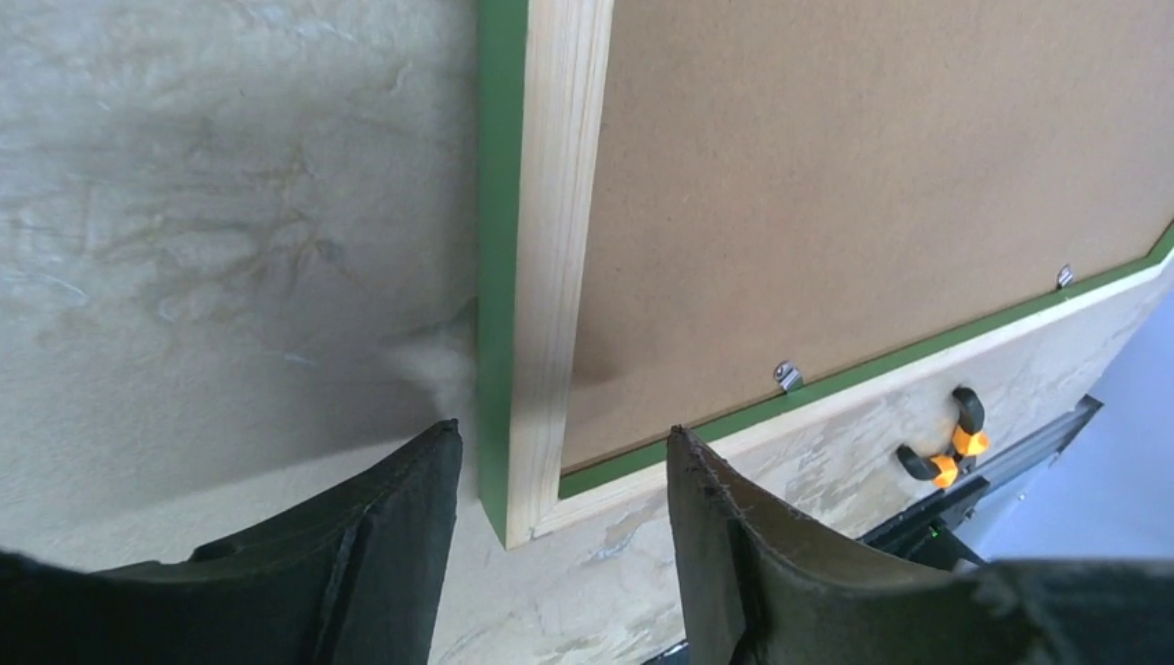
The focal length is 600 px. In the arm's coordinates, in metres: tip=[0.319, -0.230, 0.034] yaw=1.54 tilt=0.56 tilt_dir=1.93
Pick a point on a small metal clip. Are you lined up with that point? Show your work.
Small metal clip: pixel (788, 380)
Spot straight below the gripper: (558, 428)
Error right in the picture: about 0.100 m
Error up in the picture: about -0.035 m (as if seen from straight overhead; perspective puts the point's pixel above the landing spot)
Picture right, in the arm's axes = (cos(yaw), sin(yaw)) = (cos(1.54), sin(1.54)) = (0.031, 1.000)
Picture up, in the arm's axes = (-sin(yaw), cos(yaw)) = (-1.000, 0.031)
Move = error right * picture right + error up * picture up = 0.100 * (0.031, 1.000) + (-0.035) * (-1.000, 0.031) = (0.038, 0.099) m
Goal = tip + move = (0.319, -0.230) + (0.038, 0.099) = (0.357, -0.131) m
Length of the move = sqrt(0.038^2 + 0.099^2) = 0.106 m
Lined up (within 0.02 m)? 0.106 >= 0.02, so no
